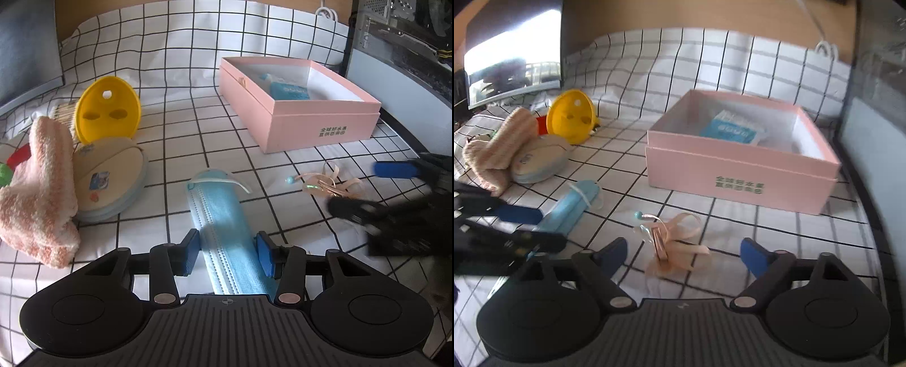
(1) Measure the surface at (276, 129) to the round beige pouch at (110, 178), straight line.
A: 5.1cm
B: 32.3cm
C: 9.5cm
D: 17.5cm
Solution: D
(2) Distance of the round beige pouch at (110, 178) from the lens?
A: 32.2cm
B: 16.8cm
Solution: B
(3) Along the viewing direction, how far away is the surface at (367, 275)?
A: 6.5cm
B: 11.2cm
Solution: A
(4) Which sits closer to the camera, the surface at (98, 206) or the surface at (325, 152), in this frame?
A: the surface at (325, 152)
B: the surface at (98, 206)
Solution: B
